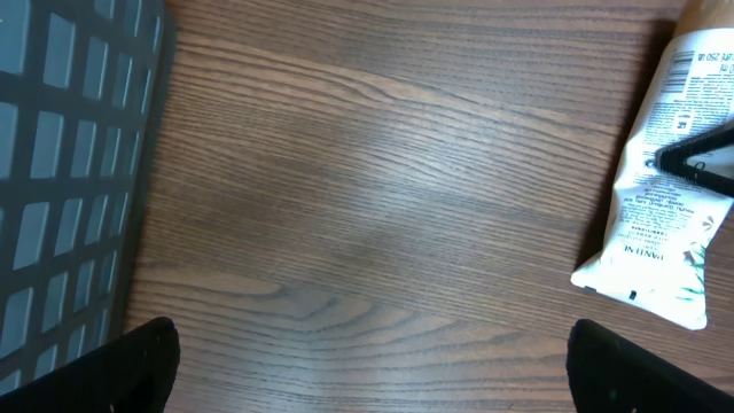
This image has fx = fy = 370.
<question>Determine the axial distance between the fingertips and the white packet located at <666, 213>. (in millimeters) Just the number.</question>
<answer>153</answer>
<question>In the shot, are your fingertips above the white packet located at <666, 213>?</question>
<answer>no</answer>
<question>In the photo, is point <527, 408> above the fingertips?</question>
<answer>no</answer>
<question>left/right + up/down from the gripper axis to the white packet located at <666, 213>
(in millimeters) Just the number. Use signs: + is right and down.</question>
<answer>203, 42</answer>
